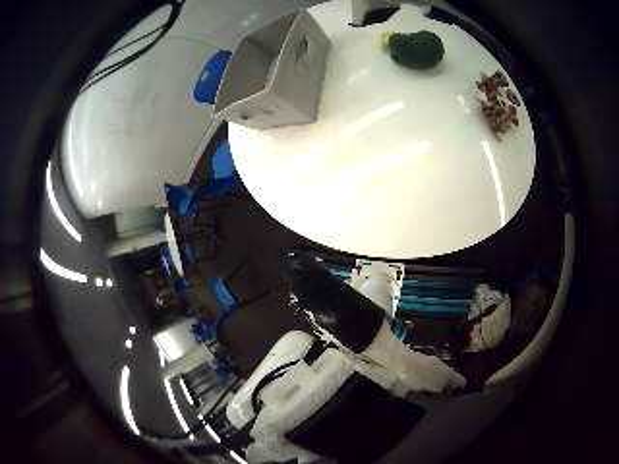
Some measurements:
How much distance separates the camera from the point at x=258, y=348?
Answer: around 2403 millimeters
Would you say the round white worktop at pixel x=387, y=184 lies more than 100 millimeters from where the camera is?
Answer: yes
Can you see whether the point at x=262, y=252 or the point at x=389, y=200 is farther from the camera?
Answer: the point at x=262, y=252
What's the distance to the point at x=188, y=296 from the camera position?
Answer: around 4572 millimeters
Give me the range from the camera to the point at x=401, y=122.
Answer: around 217 millimeters
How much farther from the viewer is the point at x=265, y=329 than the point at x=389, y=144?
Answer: around 1810 millimeters
